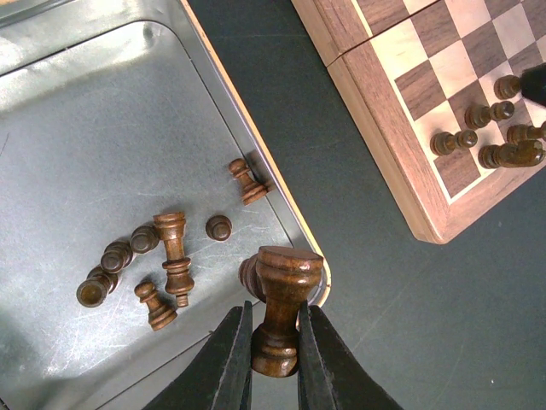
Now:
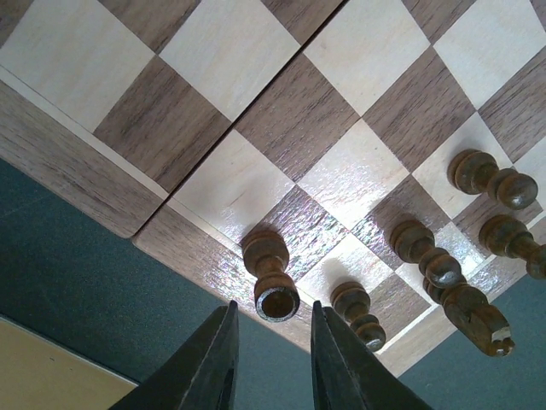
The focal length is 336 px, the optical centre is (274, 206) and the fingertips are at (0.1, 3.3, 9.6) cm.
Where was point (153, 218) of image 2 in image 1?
[361, 44]
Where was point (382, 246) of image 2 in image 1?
[461, 117]
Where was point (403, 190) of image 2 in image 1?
[474, 86]
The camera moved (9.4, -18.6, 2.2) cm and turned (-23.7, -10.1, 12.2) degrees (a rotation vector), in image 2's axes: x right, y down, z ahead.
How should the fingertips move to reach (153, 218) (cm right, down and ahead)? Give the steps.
Match in image 1: (361, 44)
Lens distortion: small
Without the rotation = (361, 44) rotated by (23.7, 10.1, -12.2) degrees = (405, -245)
Parallax in y = -245 - 218 = -463 px
Pixels from centre = -245 - 206 = -451 px
Depth = (focal length × move down - pixels from centre × move ahead) / parallax = (336 × (-18.6) - (-451) × 2.2) / (-463) = (-6249.6 - (-992.2)) / (-463) = -5257.4 / (-463) = 11.4 cm
Right of the camera = (x - centre x) × depth / focal length = (153 - 274) × 11.4 / 336 = -4.1 cm
Down from the camera = (y - centre y) × depth / focal length = (218 - 206) × 11.4 / 336 = 0.4 cm
Offset = (right, down, depth) - fingertips = (-4.1, 0.4, 11.4) - (0.1, 3.3, 9.6) = (-4.2, -2.9, 1.8) cm
Is that point where the fingertips would close? no
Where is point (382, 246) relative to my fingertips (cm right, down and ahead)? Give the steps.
Match in image 1: (461, 117)
Lens distortion: small
Without the rotation = (461, 117) rotated by (23.7, 10.1, -12.2) degrees = (568, -161)
Parallax in y = -161 - 246 = -407 px
Pixels from centre = -161 - 206 = -367 px
Depth = (focal length × move down - pixels from centre × move ahead) / parallax = (336 × (-18.6) - (-367) × 2.2) / (-407) = (-6249.6 - (-807.4)) / (-407) = -5442.2 / (-407) = 13.4 cm
Right of the camera = (x - centre x) × depth / focal length = (382 - 274) × 13.4 / 336 = 4.3 cm
Down from the camera = (y - centre y) × depth / focal length = (246 - 206) × 13.4 / 336 = 1.6 cm
Offset = (right, down, depth) - fingertips = (4.3, 1.6, 13.4) - (0.1, 3.3, 9.6) = (4.2, -1.7, 3.8) cm
Is that point where the fingertips would close? no
